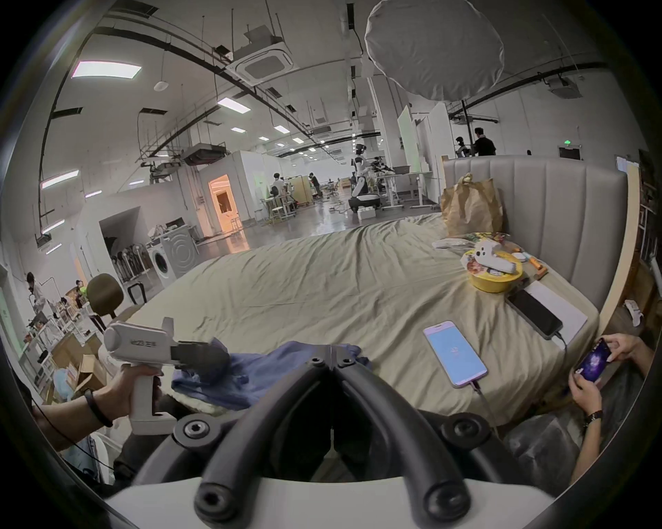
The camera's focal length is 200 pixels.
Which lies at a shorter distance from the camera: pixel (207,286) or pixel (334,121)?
Pixel (207,286) is in front.

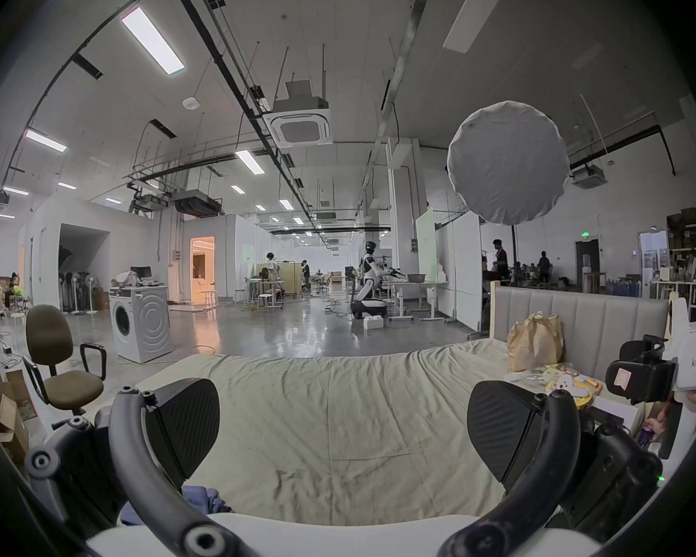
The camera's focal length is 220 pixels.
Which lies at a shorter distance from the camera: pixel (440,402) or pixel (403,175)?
Pixel (440,402) is in front.

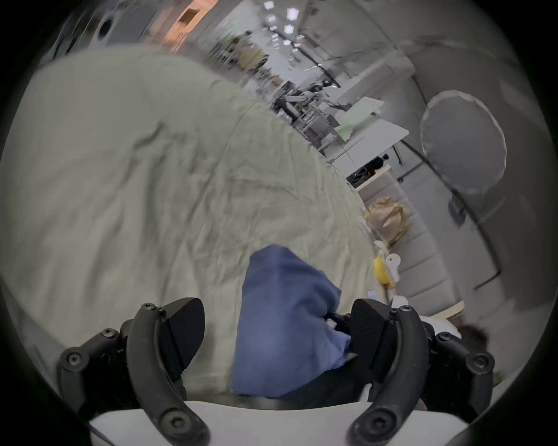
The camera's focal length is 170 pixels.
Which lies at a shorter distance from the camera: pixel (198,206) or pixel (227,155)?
Pixel (198,206) is in front.

